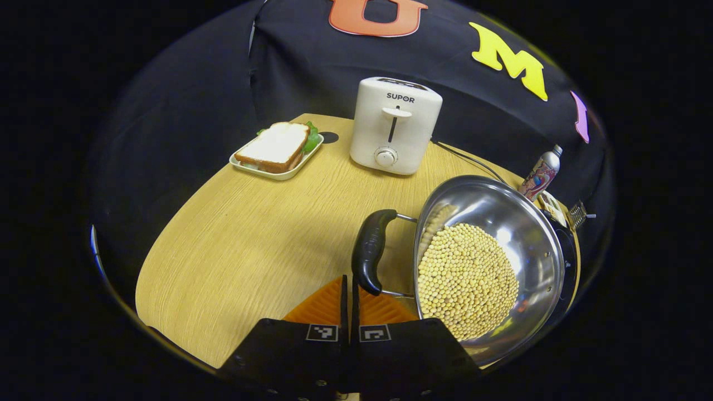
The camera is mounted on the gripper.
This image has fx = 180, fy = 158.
Input: Find the toaster and give the pixel. Don't guess: give missing if it isn't shown.
Output: column 395, row 125
Input: What's the camera's distance to pixel column 302, row 164? Report lengths in metres. No need to be exact.
Output: 0.24
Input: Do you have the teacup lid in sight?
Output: no
Input: Depth reading at the pot? Report lengths in metres. No need to be exact. Don't guess: give missing if it isn't shown.
Output: 0.16
Input: Find a sandwich. Give the pixel, then the depth in metres. Don't guess: give missing if it isn't shown.
Output: column 276, row 149, 0.23 meters
